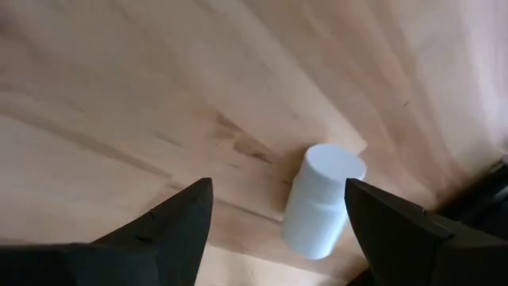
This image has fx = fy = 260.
Q: Give me the fingertip distance to the smooth white pill bottle. Answer in a sentence.
A: Distance is 0.04 m.
